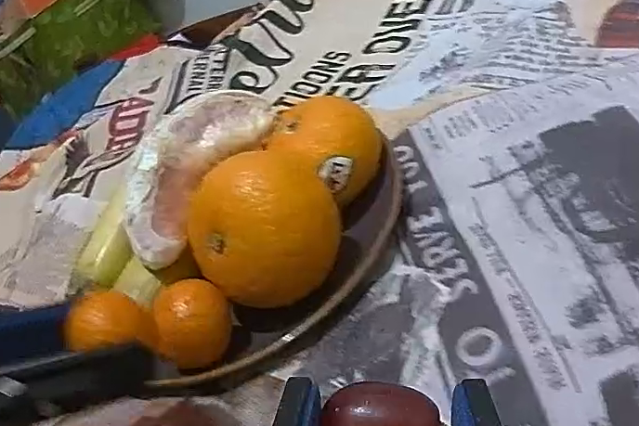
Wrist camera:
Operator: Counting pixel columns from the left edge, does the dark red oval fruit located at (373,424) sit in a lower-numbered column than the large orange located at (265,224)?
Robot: no
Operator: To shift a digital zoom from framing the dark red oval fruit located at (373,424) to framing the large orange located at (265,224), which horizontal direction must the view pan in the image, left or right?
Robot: left
